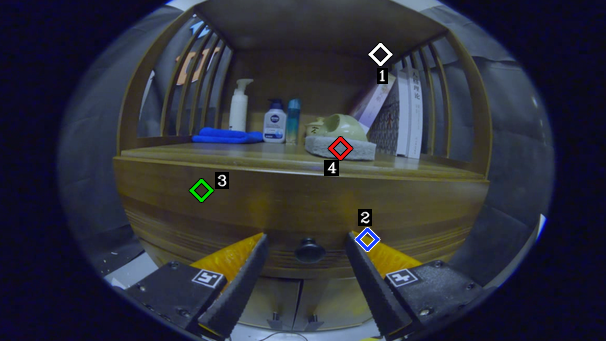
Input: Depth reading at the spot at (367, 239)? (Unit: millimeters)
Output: Approx. 127 millimeters.
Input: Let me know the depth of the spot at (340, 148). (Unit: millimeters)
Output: Approx. 166 millimeters.
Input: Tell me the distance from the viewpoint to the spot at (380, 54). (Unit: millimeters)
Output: Approx. 357 millimeters.
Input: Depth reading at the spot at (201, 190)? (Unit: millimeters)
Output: Approx. 133 millimeters.
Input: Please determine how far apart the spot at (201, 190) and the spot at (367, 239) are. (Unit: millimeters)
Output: Approx. 156 millimeters.
